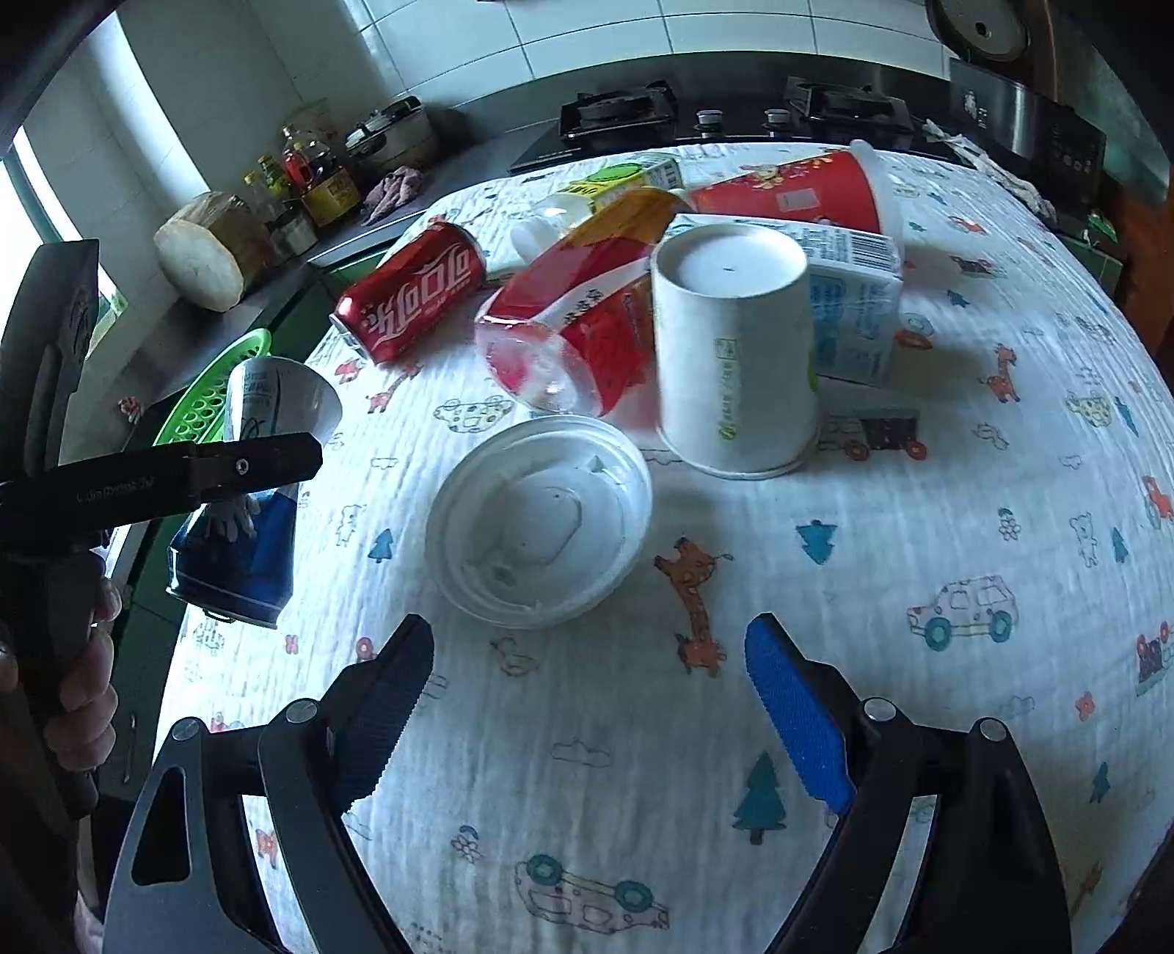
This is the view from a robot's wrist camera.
Operator: To drag a cursor across this photo from the white lid @ (539,517) to the paper cup @ (734,352), which way would you move the mouse, left or right?
Robot: right
Operator: From the camera's view, would pushing the white lid @ (539,517) on its right side make it slide toward the paper cup @ (734,352)?
Robot: no
Operator: If y increases upward from the bottom of the image, is the y of the white lid @ (539,517) minus the y of the paper cup @ (734,352) negative or positive?
Robot: negative
